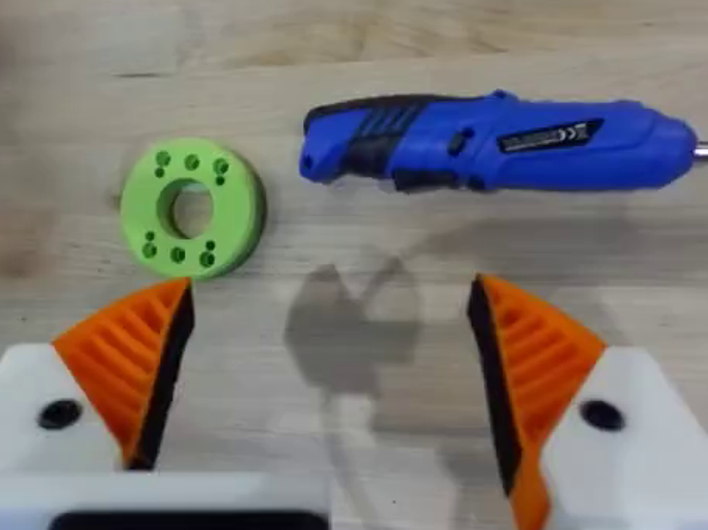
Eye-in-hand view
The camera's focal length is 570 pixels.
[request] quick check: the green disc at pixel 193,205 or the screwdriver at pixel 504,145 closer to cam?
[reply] The screwdriver.
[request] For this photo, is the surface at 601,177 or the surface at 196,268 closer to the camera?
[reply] The surface at 601,177.
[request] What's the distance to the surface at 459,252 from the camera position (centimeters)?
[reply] 34.1 cm.
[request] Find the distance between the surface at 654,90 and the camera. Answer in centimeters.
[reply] 33.0 cm.
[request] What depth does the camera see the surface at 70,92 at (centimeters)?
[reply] 37.8 cm.
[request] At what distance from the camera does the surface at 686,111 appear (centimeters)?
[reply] 32.8 cm.
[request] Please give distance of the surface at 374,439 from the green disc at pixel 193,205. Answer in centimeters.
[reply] 18.5 cm.
